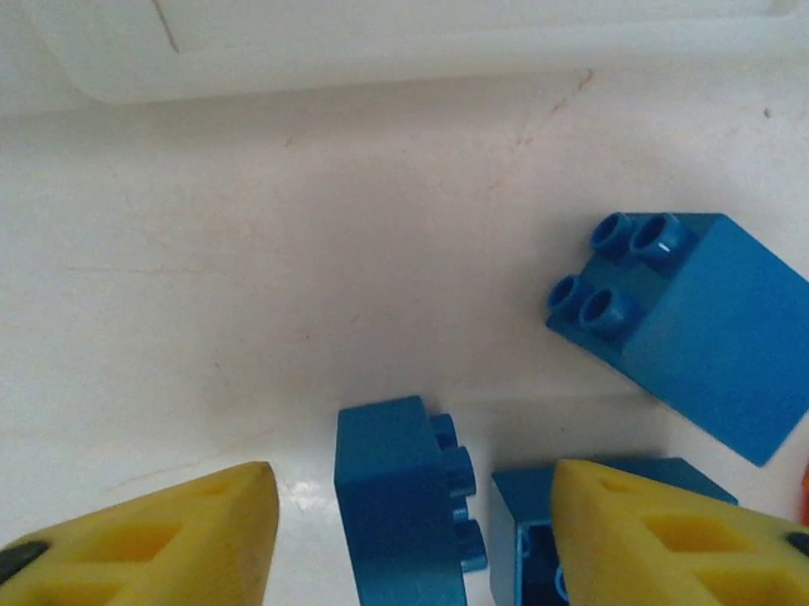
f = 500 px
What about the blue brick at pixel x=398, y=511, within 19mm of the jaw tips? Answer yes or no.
Yes.
